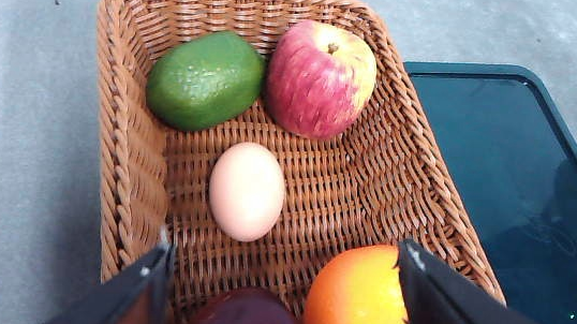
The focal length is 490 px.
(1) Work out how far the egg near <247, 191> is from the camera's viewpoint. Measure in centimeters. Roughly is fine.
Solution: 27 centimeters
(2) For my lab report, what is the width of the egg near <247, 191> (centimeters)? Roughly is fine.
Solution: 4 centimeters
